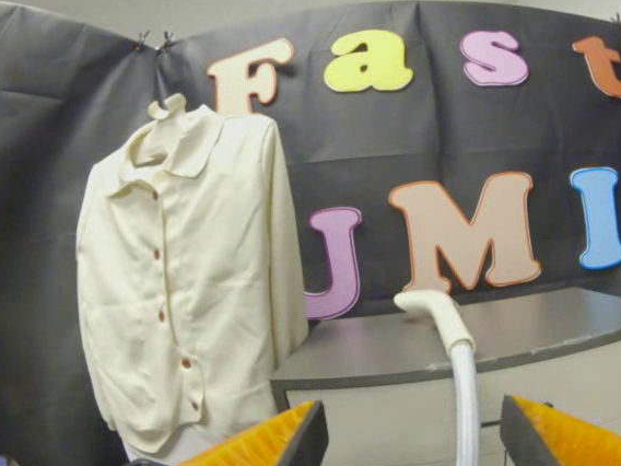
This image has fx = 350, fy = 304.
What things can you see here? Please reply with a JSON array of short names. ["cream button-up shirt", "hanger", "black backdrop", "colorful letters", "white steamer head with hose", "grey shelf", "orange and black gripper fingers", "binder clips"]
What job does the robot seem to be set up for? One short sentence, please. It seems to be set up to steam a hanging shirt.
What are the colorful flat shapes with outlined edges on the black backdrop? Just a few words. Decorative alphabet letters
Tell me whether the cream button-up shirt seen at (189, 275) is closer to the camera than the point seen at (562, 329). No
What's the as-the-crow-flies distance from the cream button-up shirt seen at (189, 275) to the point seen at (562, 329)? 50.9 centimeters
